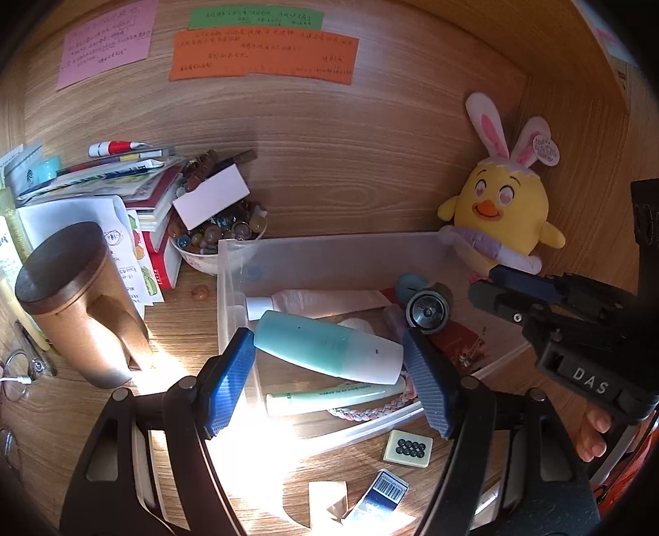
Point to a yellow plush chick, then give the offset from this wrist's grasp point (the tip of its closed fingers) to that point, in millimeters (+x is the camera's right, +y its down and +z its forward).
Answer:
[498, 205], offset (225, -116, 145)

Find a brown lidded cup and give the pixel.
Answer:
(78, 300)

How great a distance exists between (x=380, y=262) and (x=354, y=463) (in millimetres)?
191

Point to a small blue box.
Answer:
(382, 492)

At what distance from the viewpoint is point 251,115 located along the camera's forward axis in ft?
0.779

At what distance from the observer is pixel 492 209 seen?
0.282m

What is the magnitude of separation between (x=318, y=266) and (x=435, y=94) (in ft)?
0.933

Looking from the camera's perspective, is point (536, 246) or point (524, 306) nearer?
point (524, 306)

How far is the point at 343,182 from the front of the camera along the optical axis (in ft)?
1.063

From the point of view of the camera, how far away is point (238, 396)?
8.7 cm

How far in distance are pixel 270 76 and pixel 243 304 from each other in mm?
240

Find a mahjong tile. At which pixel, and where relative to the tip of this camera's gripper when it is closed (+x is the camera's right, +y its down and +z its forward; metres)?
(407, 447), offset (0.055, 0.092, 0.009)

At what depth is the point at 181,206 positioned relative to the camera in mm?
204

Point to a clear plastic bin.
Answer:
(329,251)

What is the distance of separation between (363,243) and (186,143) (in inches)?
9.02

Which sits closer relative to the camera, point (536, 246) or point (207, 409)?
point (207, 409)

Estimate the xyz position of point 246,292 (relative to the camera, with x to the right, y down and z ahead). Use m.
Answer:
(-0.078, 0.024, 0.227)

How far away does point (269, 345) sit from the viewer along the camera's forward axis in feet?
0.359

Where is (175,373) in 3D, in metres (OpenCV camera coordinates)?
(-0.129, 0.089, 0.170)

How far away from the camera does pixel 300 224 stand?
343 millimetres

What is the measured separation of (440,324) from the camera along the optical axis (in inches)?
7.72

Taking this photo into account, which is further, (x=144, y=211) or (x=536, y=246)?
(x=536, y=246)
